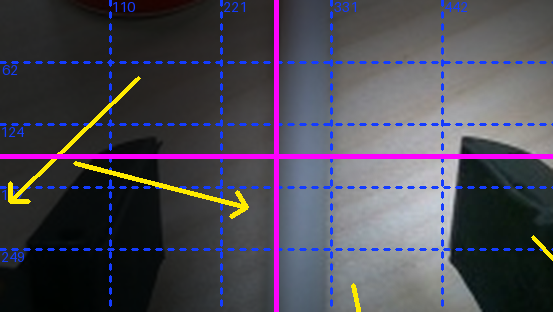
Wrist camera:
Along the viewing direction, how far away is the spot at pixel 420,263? About 0.119 m
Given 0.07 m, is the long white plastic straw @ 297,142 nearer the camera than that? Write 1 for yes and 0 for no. 0
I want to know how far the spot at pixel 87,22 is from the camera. About 0.144 m
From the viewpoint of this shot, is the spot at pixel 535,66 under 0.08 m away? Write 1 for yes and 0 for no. 0
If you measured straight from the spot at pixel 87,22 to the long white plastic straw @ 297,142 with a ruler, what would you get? About 0.064 m
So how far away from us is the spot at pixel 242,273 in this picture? About 0.116 m
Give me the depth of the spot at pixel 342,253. About 0.119 m
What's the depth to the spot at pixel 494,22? About 0.150 m
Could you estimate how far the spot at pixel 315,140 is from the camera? About 0.125 m
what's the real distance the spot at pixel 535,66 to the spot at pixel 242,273 About 0.091 m
